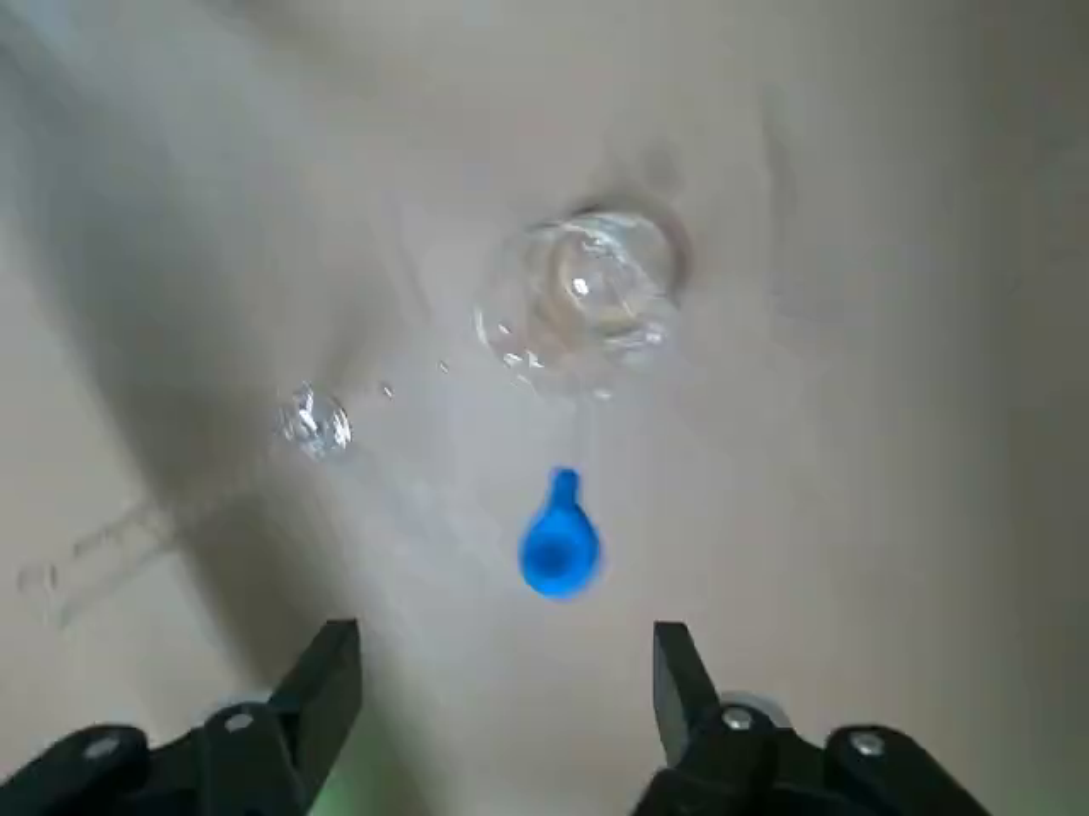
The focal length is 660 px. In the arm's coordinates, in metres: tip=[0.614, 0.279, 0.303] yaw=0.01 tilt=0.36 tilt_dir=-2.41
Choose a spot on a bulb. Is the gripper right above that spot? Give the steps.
Bulb: pixel (560, 544)
Going straight down, the gripper lands at: (659, 343)
Offset right in the image ≈ -0.010 m
Offset up in the image ≈ -0.026 m
Image right, in the arm's axes = (cos(yaw), sin(yaw)) = (cos(0.01), sin(0.01)) = (1.000, 0.010)
Image up, in the arm's axes = (-sin(yaw), cos(yaw)) = (-0.010, 1.000)
Move = offset right * image right + offset up * image up = -0.010 * (1.000, 0.010) + (-0.026) * (-0.010, 1.000) = (-0.010, -0.026) m
New position = tip + move = (0.614, 0.279) + (-0.010, -0.026) = (0.604, 0.253) m
Distance to move = sqrt((-0.010)^2 + (-0.026)^2) = 0.028 m
Lined up (within 0.02 m)? 0.028 >= 0.02, so no
